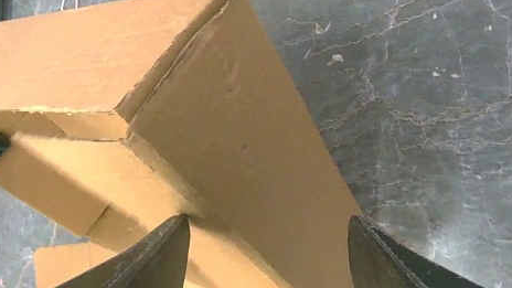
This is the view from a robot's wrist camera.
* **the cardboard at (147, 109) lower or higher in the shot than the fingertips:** Higher.
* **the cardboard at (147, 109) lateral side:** Left.
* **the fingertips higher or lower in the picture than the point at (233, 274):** Higher.
